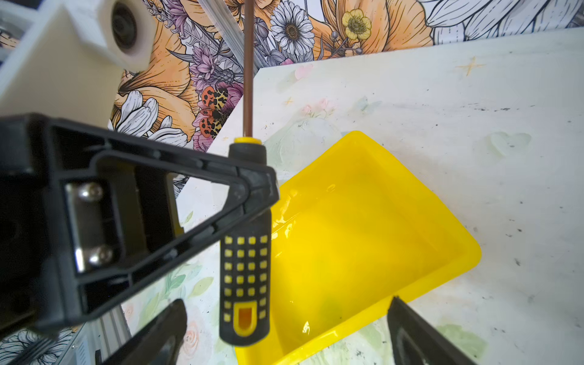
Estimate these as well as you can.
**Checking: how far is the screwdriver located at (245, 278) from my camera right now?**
9.1 centimeters.

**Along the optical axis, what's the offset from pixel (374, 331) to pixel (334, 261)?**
5.5 centimeters.

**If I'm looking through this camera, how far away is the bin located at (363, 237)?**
27.4 centimeters.

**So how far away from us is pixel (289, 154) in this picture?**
41.3 centimeters.

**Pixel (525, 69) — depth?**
27.7 centimeters.

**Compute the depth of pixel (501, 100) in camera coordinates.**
27.6 centimeters.

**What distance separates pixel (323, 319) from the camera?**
25.6 centimeters.

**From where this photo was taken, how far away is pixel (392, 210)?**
27.0 centimeters.

